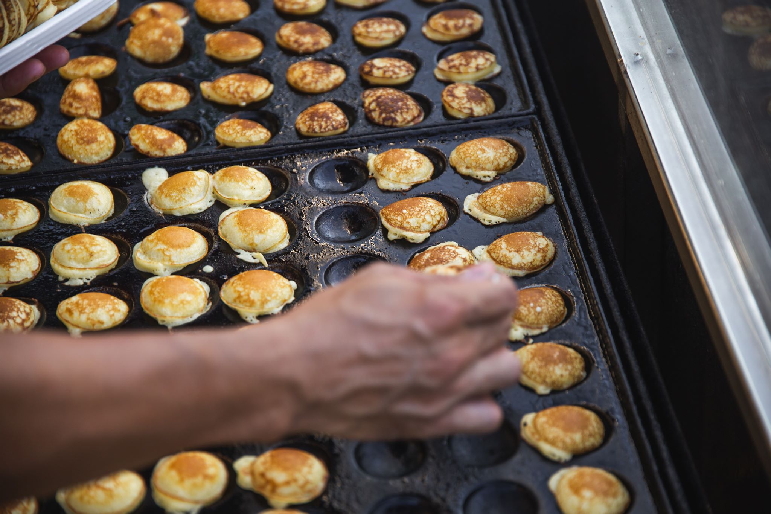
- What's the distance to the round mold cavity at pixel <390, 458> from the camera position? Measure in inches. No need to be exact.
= 22
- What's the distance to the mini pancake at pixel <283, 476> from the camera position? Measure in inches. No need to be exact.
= 21
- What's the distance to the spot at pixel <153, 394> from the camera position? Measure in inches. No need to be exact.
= 17
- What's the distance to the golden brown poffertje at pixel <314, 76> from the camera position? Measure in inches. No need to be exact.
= 32
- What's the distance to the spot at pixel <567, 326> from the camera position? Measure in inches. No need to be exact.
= 24
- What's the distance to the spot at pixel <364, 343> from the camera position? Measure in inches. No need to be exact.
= 18
